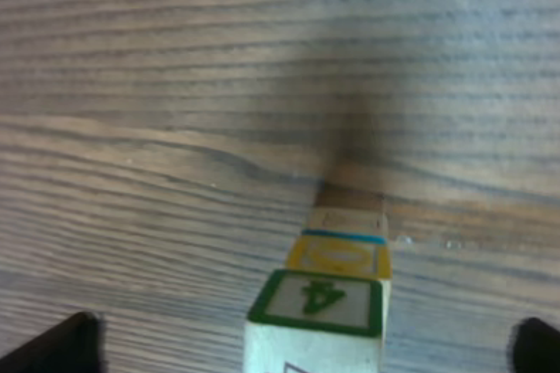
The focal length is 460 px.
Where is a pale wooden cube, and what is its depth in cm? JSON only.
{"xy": [314, 348], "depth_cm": 9.4}
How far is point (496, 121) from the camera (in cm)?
17.0
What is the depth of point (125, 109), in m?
0.19
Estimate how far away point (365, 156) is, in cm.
17.9
